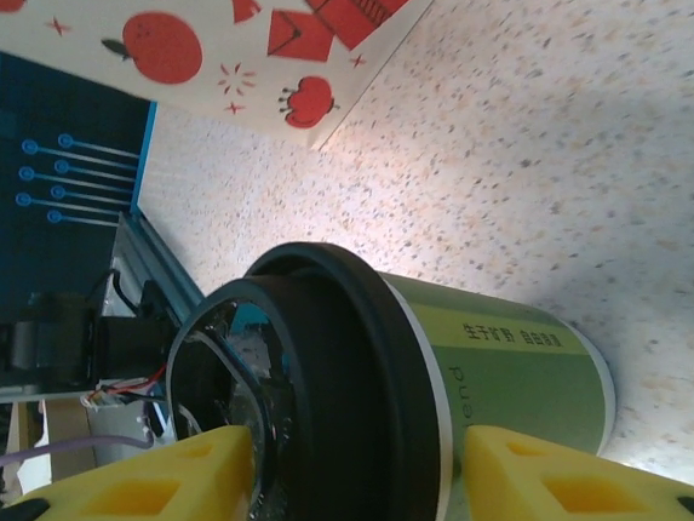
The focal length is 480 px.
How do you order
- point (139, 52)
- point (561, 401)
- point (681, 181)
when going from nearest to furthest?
point (561, 401)
point (681, 181)
point (139, 52)

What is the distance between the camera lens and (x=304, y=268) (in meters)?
0.11

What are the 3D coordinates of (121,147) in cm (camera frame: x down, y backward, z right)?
(-16.4, -68.9, -32.6)

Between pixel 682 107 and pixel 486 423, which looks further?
pixel 682 107

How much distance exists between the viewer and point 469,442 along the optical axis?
9.0 cm

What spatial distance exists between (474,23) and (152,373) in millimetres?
412

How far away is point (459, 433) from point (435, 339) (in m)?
0.02

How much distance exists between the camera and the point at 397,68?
259 millimetres

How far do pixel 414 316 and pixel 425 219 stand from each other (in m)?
0.14

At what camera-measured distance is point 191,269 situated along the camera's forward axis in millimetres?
470

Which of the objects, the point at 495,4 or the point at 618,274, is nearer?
the point at 618,274

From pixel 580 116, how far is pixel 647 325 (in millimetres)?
79

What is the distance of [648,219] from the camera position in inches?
6.07

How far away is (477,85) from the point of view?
215 mm

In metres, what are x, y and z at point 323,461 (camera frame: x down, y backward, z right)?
(0.034, -0.080, -0.004)

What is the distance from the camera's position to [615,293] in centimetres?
16.0

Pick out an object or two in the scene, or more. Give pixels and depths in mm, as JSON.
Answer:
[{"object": "takeout coffee", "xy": [508, 383], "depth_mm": 107}]

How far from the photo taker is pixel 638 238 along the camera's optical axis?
0.16 m
